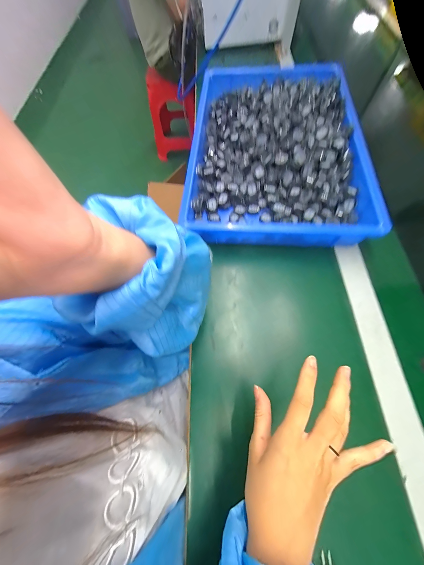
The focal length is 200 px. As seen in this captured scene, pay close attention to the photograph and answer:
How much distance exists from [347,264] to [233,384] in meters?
0.320

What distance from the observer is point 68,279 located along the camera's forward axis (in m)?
0.089

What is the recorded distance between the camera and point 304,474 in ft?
0.529

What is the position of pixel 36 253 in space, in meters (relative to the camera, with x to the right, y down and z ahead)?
(-0.062, -0.010, 0.069)

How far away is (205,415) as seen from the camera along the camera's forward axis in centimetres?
32.8

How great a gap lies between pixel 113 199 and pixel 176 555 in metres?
0.391

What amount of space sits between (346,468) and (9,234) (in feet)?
0.928

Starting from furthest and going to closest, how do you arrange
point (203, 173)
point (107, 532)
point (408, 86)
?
1. point (408, 86)
2. point (203, 173)
3. point (107, 532)

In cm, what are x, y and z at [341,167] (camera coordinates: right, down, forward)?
(27.7, -24.5, 42.0)

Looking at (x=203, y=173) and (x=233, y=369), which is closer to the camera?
(x=233, y=369)

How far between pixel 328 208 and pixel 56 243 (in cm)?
49.3

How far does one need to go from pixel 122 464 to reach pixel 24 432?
0.360ft

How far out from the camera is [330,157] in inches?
16.52

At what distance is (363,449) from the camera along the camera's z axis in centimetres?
17.9

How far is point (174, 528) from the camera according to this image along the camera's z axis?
0.246 m

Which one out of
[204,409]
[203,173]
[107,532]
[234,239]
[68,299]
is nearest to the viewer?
[68,299]

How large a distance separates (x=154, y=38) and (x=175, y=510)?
175.1 centimetres

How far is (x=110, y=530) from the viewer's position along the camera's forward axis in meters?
0.167

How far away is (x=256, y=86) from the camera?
0.530 m

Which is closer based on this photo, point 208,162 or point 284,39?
point 208,162

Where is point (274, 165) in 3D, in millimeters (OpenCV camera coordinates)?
(138, -260, 438)

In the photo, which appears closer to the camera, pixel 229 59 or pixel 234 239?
pixel 234 239

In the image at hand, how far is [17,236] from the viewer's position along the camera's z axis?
64 mm
